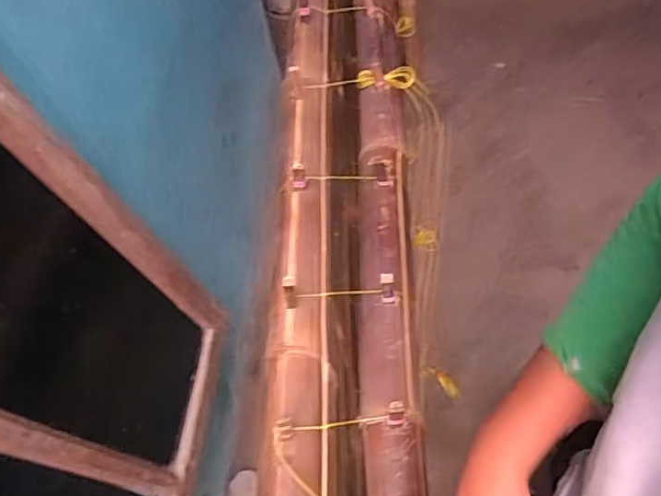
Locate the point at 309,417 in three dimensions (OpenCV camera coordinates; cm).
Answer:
(-2.2, 19.3, 61.5)

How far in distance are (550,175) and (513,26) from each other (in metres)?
0.747

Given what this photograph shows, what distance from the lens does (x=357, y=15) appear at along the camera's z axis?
91.8cm

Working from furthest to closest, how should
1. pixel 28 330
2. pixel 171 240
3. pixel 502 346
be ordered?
pixel 502 346 > pixel 171 240 > pixel 28 330

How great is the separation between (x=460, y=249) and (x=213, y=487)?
103.1 cm

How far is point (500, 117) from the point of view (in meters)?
1.963

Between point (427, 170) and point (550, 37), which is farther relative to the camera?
point (550, 37)

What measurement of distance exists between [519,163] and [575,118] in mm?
301

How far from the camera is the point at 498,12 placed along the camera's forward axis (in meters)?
2.240

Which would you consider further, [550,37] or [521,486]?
[550,37]

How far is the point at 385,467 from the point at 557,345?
0.244 metres

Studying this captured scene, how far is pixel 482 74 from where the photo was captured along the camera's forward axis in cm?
205.4

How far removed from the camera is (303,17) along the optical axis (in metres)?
0.947

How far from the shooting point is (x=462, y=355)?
1.485 m

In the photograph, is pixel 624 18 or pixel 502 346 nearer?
pixel 502 346

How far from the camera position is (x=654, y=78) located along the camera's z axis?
196.6cm

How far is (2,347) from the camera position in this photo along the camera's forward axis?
726 mm

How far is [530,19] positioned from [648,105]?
64.3 cm

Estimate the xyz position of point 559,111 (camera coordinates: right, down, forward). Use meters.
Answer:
(0.867, -0.513, 1.978)

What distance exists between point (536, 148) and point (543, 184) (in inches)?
5.67

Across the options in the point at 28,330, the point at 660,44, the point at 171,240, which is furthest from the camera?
the point at 660,44

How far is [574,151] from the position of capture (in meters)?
1.899

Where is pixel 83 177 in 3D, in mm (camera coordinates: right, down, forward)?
(-273, -78, 642)
